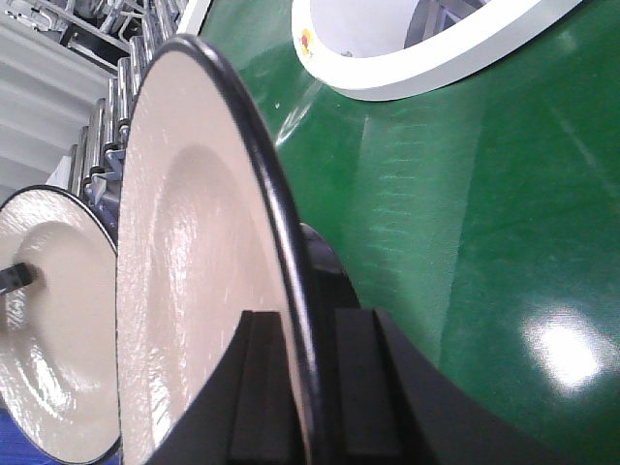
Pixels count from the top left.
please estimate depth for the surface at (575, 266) 33.3 cm from the camera.
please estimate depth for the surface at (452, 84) 48.8 cm from the camera.
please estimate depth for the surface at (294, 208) 10.6 cm from the camera.
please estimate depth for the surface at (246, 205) 14.8 cm from the camera.
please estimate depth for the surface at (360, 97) 57.6 cm from the camera.
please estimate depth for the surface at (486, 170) 42.1 cm from the camera.
